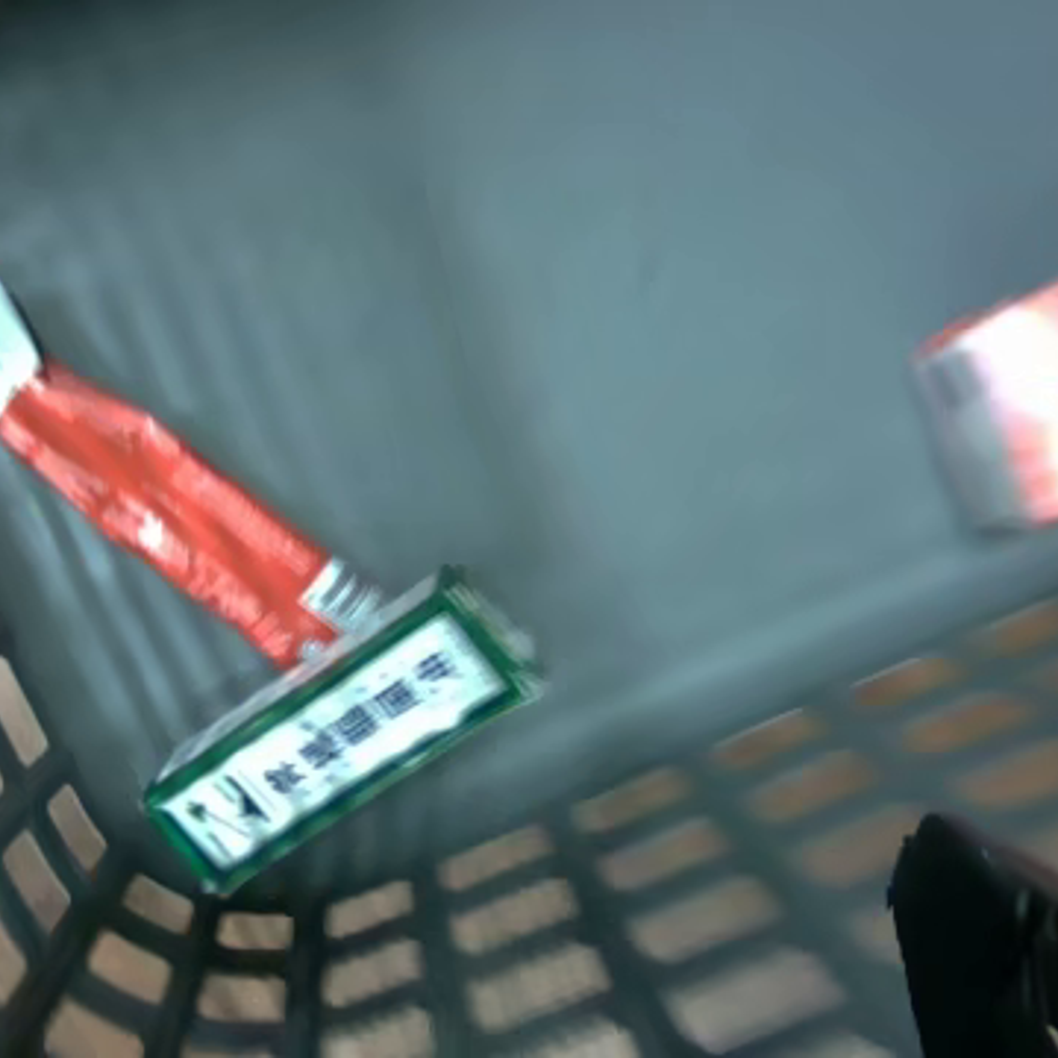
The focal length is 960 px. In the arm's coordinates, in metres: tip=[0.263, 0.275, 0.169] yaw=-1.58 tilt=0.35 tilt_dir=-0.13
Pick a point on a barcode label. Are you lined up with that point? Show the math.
Barcode label: at (430, 680)
Spot straight below the gripper: (401, 621)
Error right in the image ~ 0.006 m
Error up in the image ~ -0.014 m
Image right, in the arm's axes = (cos(yaw), sin(yaw)) = (cos(-1.58), sin(-1.58)) = (-0.009, -1.000)
Image up, in the arm's axes = (-sin(yaw), cos(yaw)) = (1.000, -0.009)
Move = error right * image right + error up * image up = 0.006 * (-0.009, -1.000) + (-0.014) * (1.000, -0.009) = (-0.014, -0.006) m
Target = tip + move = (0.263, 0.275) + (-0.014, -0.006) = (0.249, 0.269) m
Length of the move = sqrt((-0.014)**2 + (-0.006)**2) = 0.015 m
Lined up (within 0.02 m)? 0.015 < 0.02, so yes
